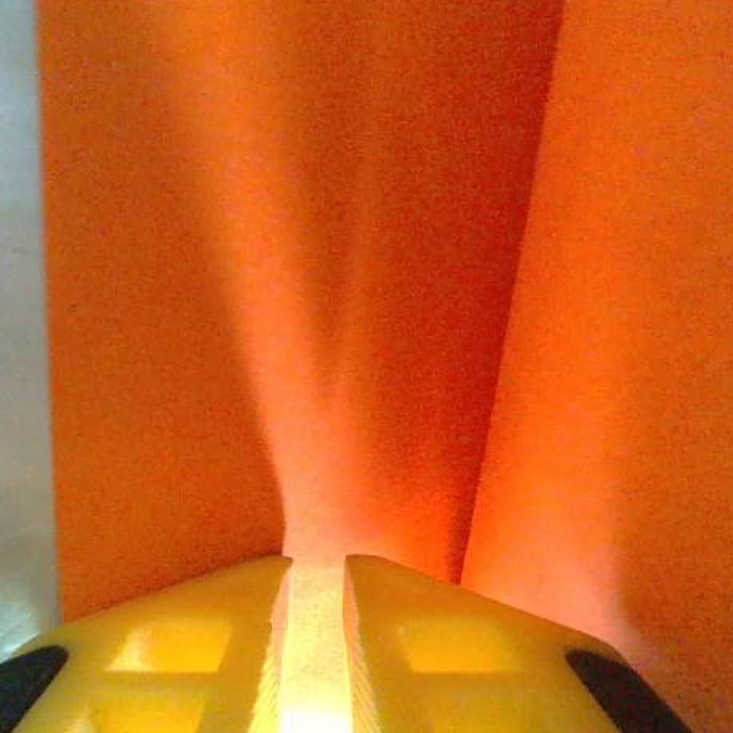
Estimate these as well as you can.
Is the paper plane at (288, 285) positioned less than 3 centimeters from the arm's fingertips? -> no
